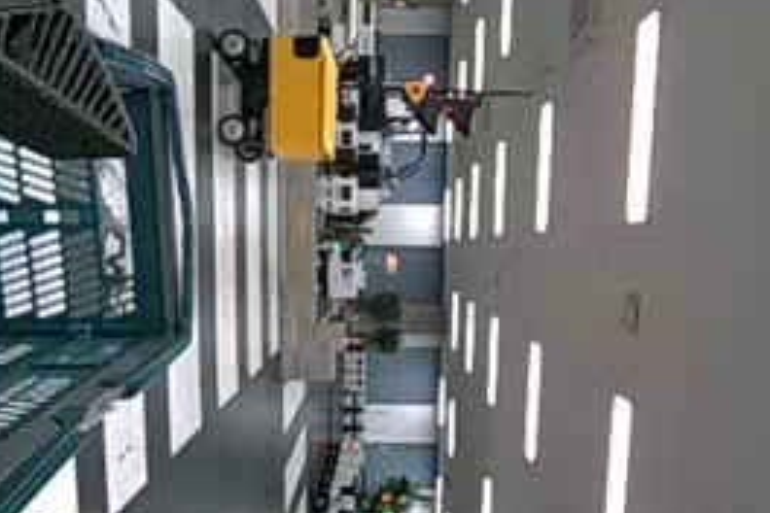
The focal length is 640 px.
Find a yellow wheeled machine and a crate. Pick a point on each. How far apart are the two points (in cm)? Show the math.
Yellow wheeled machine: pixel (281, 126), depth ≈ 401.2 cm
Crate: pixel (21, 304), depth ≈ 47.3 cm
Gap across the image ≈ 135.5 cm
Depth gap = 401.2 − 47.3 = 353.9 cm
Distance = √(gap across the image² + depth gap²) = √(135.5² + 353.9²) = 379.0 cm
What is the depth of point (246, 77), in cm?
403.2
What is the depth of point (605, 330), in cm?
459.8
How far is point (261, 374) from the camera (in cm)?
548.8
